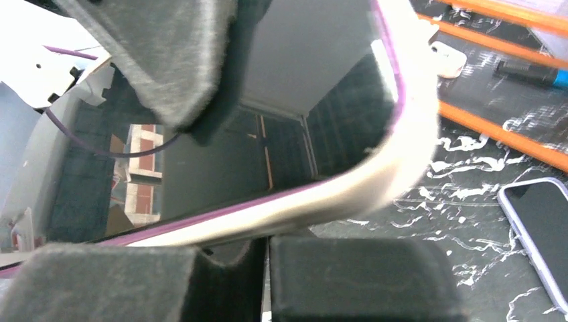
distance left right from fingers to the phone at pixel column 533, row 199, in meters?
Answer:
Roughly 0.326 m right.
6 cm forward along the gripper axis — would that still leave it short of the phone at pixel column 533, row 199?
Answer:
Yes.
